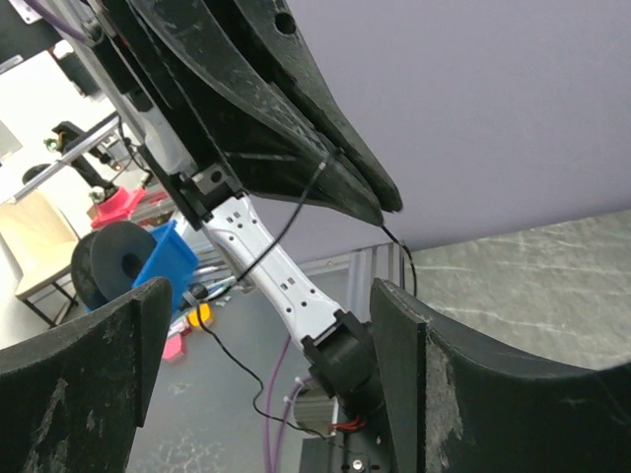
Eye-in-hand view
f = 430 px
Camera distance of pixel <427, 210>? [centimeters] 71.0 centimeters
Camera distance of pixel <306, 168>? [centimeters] 16.8 centimeters
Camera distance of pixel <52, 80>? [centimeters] 306.4 centimeters
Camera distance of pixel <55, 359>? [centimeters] 7.5 centimeters
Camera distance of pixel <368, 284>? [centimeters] 72.2 centimeters
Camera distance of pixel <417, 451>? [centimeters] 9.7 centimeters
